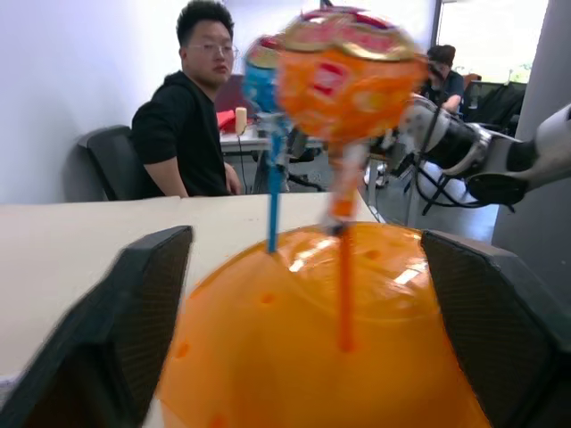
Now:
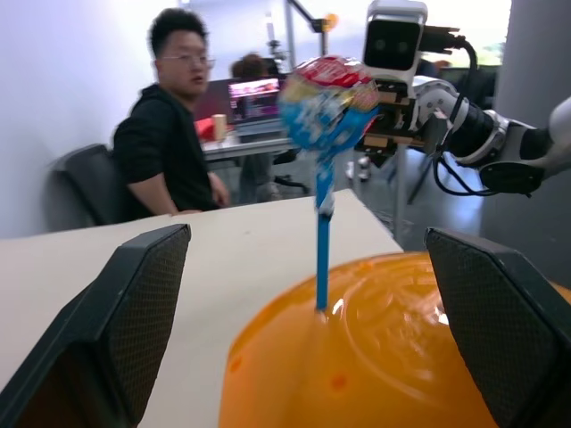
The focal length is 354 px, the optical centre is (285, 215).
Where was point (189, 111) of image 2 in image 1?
[210, 101]
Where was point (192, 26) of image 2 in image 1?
[218, 16]
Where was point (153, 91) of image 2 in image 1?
[176, 78]
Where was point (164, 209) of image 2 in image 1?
[175, 191]
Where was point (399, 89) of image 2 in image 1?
moved
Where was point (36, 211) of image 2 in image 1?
[56, 182]
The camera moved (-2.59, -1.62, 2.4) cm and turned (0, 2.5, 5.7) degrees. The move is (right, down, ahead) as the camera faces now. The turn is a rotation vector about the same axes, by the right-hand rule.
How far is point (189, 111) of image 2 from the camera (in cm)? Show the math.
Match in image 1: (210, 101)
Lens distortion: small
Without the rotation = (210, 101) rotated by (0, -2.5, -5.7) degrees = (183, 109)
Parallax in x = 183 - 189 = -6 px, too small to triangulate
Estimated depth ≈ 106.0 cm
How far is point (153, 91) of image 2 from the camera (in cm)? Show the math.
Match in image 1: (176, 78)
Lens distortion: small
Without the rotation = (176, 78) rotated by (0, -2.5, -5.7) degrees = (146, 88)
Parallax in x = 146 - 153 = -7 px, too small to triangulate
Estimated depth ≈ 100.1 cm
